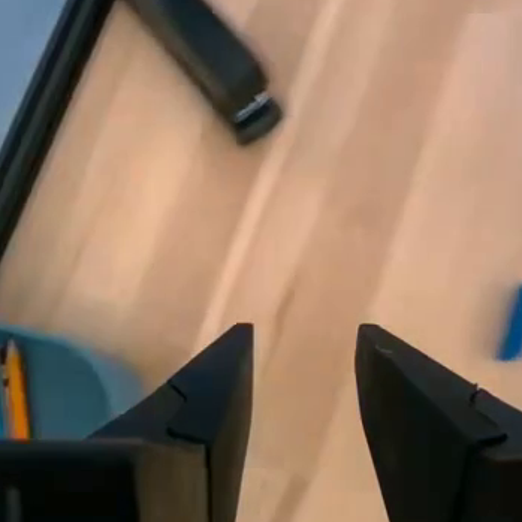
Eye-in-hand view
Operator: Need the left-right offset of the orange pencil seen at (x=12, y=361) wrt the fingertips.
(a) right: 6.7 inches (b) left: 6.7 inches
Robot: b
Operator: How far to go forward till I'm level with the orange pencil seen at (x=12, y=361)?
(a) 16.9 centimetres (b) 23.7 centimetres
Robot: a
